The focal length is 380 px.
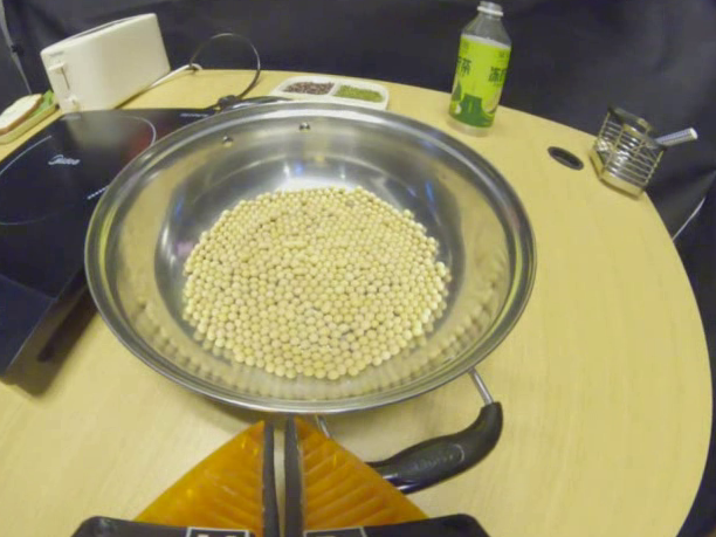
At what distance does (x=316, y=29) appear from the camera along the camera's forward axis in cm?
58.9

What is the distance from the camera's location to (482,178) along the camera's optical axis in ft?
0.831

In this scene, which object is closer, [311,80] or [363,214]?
[363,214]

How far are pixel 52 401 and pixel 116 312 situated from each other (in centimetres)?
10.7

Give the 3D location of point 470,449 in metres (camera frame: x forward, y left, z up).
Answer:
(0.138, -0.052, -0.084)

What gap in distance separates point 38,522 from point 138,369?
0.467 ft

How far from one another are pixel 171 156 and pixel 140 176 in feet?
0.108

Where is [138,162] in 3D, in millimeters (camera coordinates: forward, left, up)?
(224, 150, 88)

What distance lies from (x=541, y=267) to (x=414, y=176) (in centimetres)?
14.3

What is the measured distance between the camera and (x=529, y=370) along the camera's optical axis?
23.8 cm

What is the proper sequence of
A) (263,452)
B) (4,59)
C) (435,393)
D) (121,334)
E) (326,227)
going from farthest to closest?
1. (4,59)
2. (326,227)
3. (435,393)
4. (121,334)
5. (263,452)

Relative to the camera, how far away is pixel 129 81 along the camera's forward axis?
470 millimetres

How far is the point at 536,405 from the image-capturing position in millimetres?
219

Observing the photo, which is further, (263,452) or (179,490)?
(263,452)

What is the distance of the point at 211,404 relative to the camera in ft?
0.644

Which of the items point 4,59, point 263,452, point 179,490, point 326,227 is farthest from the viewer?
point 4,59

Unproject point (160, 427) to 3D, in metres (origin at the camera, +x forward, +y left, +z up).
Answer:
(0.179, 0.110, -0.106)

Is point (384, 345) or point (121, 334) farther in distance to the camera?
point (384, 345)

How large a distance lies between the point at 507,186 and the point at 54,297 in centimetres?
30.0

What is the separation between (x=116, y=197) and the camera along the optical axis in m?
0.205

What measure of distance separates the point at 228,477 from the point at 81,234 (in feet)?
0.717

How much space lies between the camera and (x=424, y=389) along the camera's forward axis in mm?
144

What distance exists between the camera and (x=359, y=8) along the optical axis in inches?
21.47
